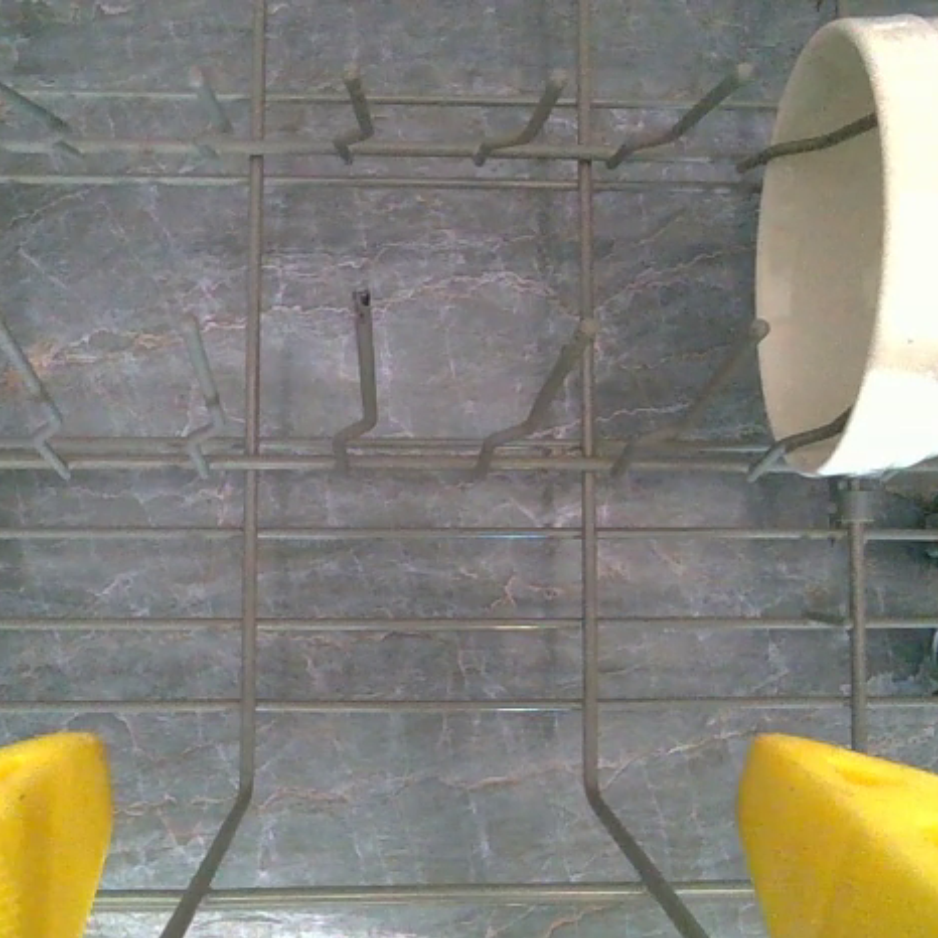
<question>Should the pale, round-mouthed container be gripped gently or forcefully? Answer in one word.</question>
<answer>Gently</answer>
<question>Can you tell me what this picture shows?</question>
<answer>A grey wire rack with bent prongs sits over a dark veined stone-like surface, with a cream-white cup-like container on its side at the right and two yellow gripper fingertips at the bottom corners.</answer>
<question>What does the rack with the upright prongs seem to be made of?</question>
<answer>It seems to be made of grey metal wire, possibly with a coating.</answer>
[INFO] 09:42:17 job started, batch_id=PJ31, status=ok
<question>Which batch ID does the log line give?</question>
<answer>The log line gives the batch ID PJ31.</answer>
<question>Should the arm shift up or down, in the image from its camera, to be aimed at the spot at pixel 920,242?</question>
<answer>up</answer>
